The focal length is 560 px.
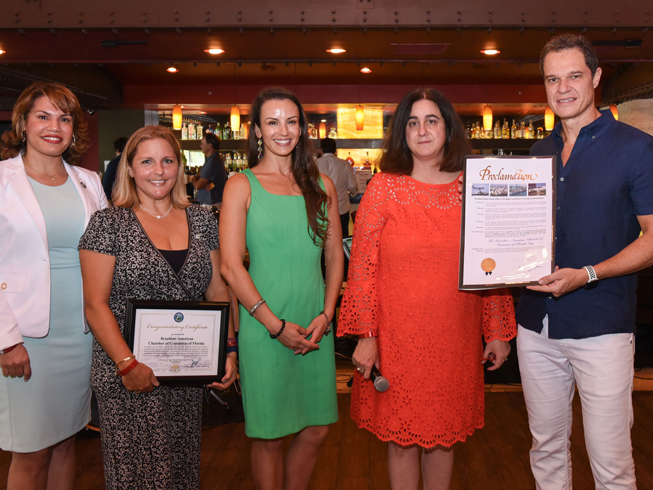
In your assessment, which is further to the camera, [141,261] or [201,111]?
[201,111]

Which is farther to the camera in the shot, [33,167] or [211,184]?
[211,184]

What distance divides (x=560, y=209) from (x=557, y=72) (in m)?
0.48

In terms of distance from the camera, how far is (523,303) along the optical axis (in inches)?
86.0

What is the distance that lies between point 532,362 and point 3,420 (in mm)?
1983

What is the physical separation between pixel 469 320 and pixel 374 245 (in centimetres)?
47

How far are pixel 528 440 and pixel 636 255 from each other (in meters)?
1.93

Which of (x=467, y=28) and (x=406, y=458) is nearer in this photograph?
(x=406, y=458)

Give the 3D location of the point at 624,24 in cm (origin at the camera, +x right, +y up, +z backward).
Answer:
(265, 196, -504)

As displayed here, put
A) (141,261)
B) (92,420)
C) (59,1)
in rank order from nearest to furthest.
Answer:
1. (141,261)
2. (92,420)
3. (59,1)

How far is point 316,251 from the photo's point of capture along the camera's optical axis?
7.38 feet

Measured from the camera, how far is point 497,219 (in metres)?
1.88

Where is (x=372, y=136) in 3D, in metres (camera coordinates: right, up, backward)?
(0.84, 2.00, -10.37)

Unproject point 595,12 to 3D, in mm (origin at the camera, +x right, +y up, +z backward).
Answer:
(2386, 2069, -5027)

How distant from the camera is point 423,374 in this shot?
2.10 m

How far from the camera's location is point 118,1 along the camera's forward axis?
4.99m

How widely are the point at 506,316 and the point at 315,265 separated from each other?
0.77m

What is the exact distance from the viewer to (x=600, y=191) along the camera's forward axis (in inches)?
77.0

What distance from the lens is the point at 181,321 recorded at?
1.94 meters

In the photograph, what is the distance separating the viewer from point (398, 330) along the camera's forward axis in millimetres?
2104

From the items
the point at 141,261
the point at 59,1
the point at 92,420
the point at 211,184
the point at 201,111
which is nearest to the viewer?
the point at 141,261

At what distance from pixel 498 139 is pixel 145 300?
9.36 meters

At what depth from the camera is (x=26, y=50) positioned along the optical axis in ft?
19.4
